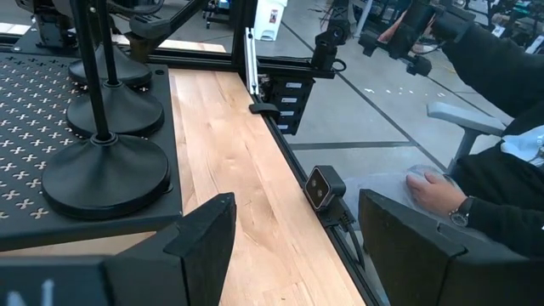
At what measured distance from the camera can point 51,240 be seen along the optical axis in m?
0.144

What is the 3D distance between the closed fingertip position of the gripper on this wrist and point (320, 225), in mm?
265

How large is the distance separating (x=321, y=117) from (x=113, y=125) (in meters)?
2.388

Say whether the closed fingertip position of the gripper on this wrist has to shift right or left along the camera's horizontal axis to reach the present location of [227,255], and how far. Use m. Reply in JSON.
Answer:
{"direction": "left", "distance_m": 0.026}

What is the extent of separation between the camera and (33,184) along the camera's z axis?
0.516 ft

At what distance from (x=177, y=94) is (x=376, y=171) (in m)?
1.788

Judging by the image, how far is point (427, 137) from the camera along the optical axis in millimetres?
2663

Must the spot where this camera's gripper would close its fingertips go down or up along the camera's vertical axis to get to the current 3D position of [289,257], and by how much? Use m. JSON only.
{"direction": "down", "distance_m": 0.097}

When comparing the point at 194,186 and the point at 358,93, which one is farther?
the point at 358,93

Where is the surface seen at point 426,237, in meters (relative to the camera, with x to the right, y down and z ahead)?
(0.037, 0.020, 0.067)

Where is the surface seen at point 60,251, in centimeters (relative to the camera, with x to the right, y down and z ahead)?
(-12.0, 5.4, 15.2)

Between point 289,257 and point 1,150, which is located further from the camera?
point 289,257

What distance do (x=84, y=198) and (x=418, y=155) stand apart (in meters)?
2.594

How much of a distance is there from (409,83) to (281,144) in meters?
3.975

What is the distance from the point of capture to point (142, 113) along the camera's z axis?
215 millimetres

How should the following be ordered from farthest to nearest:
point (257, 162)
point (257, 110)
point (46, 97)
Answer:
point (257, 110)
point (257, 162)
point (46, 97)

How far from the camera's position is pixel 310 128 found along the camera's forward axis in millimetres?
2298

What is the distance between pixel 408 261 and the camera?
0.074 metres

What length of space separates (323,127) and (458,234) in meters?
2.332

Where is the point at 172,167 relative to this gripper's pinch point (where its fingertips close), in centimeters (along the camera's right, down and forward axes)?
(-8.1, -1.1, 8.2)

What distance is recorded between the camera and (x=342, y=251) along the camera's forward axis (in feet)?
1.091

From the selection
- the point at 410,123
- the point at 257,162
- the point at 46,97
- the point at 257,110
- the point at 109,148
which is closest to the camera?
the point at 109,148

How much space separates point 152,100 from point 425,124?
10.371 feet

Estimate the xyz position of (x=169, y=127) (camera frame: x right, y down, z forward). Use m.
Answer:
(-0.086, -0.023, 0.226)

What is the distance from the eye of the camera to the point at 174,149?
20.7 centimetres

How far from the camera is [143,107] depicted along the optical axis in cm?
22.0

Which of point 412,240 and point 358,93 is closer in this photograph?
point 412,240
